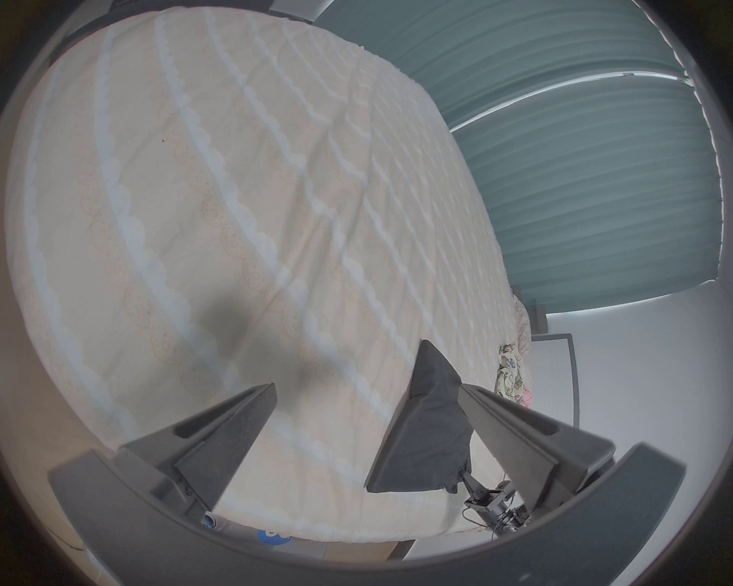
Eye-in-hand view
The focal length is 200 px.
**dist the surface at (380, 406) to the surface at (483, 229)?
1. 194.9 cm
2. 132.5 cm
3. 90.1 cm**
3

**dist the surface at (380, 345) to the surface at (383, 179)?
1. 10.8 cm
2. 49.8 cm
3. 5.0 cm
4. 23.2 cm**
4

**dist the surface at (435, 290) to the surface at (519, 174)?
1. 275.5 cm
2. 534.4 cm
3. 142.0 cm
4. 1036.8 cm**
3

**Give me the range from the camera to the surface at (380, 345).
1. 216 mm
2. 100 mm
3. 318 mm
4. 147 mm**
1

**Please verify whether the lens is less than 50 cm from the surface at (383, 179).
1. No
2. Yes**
2

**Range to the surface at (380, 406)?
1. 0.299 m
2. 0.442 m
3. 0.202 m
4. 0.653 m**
3

